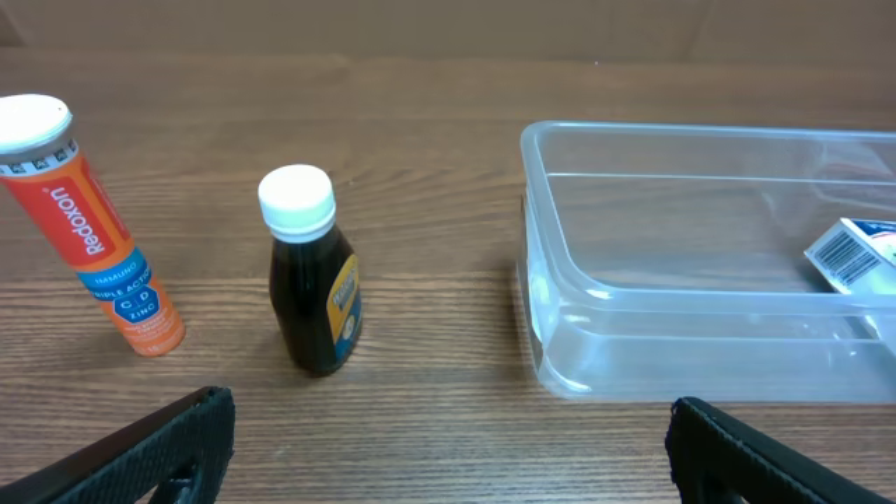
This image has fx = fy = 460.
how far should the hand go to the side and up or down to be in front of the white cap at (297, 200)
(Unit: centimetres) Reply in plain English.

Depth aside, aligning with the white cap at (297, 200) needs a move of 5.9 centimetres to the left and 1.2 centimetres up.

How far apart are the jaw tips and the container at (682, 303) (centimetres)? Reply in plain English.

Measured from the fingertips, the container at (682, 303) is 12.0 centimetres away.

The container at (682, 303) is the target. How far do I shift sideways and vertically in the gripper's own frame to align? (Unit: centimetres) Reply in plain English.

To line the gripper up with the container at (682, 303) in its own frame, it should move 9.0 centimetres to the right and 2.1 centimetres down.

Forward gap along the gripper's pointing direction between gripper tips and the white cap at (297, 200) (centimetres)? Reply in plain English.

The fingertips would draw even with the white cap at (297, 200) after a forward move of 10.0 centimetres.

